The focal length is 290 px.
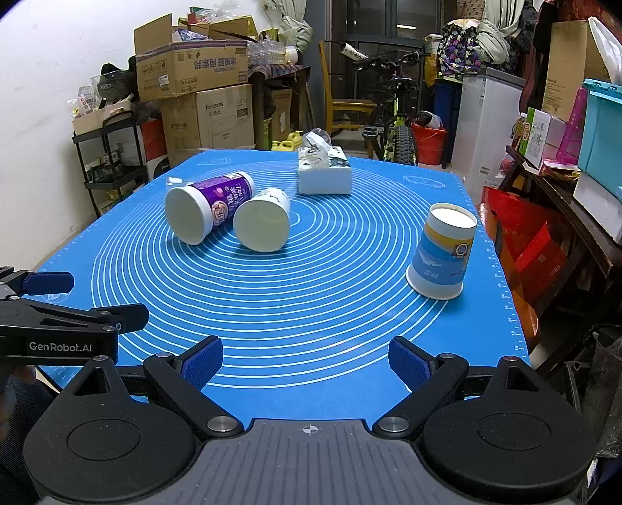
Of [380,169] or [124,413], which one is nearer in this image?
[124,413]

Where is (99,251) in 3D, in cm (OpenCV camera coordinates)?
(-32.6, -3.6, 36.5)

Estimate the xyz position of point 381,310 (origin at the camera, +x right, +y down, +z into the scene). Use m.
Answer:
(0.071, 0.036, 0.280)

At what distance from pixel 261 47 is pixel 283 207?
4.537 feet

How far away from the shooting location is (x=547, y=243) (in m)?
0.618

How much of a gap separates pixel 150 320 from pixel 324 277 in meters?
0.193

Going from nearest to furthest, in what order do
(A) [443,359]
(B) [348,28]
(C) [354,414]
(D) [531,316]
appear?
(A) [443,359]
(C) [354,414]
(D) [531,316]
(B) [348,28]

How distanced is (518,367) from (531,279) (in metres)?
0.870

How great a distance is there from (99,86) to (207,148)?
64.5 centimetres

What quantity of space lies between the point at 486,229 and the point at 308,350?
606 millimetres

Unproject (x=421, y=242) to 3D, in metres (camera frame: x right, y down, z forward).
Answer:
(0.116, -0.033, 0.285)

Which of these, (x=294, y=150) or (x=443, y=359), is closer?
(x=443, y=359)

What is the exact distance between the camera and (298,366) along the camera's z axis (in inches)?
9.15

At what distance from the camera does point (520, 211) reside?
86.6 cm

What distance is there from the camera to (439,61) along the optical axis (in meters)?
1.511

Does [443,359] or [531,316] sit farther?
[531,316]

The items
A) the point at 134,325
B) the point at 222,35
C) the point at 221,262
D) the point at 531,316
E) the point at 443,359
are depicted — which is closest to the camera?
the point at 443,359

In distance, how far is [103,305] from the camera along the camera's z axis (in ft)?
0.915

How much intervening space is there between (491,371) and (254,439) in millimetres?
79

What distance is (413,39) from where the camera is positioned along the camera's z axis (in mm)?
2180

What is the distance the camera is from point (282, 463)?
0.046m

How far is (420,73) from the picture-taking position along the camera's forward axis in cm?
202.4

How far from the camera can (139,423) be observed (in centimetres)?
5.0
